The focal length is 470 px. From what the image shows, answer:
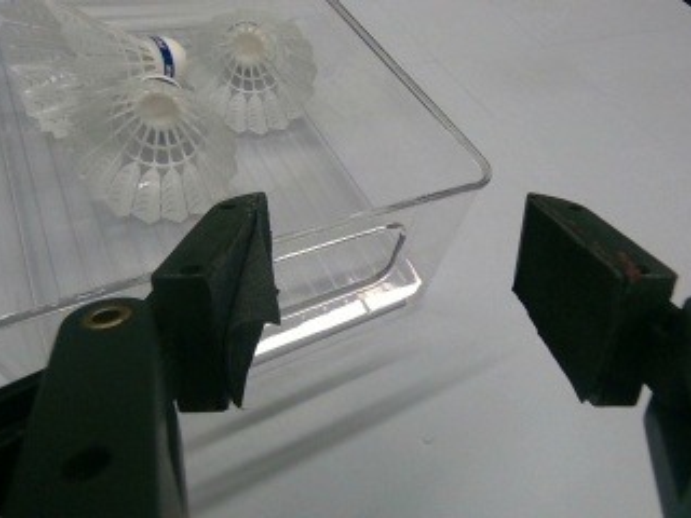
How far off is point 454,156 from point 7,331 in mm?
140

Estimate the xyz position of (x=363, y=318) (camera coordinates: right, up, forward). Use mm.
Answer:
(8, -25, 199)

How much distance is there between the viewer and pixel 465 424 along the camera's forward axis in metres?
0.180

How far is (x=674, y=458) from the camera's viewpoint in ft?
0.212

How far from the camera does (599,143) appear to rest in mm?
320

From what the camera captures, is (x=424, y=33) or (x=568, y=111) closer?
(x=568, y=111)

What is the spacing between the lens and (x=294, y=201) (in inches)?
9.31

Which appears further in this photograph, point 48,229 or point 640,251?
point 48,229

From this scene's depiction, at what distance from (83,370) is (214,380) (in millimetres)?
23

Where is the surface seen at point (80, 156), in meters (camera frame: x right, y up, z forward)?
(-0.108, 0.042, 0.197)

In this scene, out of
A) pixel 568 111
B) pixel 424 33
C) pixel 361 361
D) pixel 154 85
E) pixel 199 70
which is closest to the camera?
pixel 361 361

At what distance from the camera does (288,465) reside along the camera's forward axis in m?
0.161

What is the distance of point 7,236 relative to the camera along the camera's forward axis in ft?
0.651

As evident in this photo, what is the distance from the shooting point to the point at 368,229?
143 millimetres

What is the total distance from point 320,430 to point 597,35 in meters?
0.458

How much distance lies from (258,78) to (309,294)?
0.484 ft

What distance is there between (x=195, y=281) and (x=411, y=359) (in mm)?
133

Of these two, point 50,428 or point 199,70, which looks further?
point 199,70

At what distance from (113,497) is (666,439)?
2.92 inches

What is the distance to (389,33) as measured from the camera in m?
0.363

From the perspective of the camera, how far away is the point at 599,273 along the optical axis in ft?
0.260

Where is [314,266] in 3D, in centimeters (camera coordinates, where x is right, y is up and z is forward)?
(-1.4, -0.3, 21.3)

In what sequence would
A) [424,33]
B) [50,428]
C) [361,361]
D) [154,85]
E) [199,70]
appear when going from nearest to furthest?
[50,428] < [361,361] < [154,85] < [199,70] < [424,33]
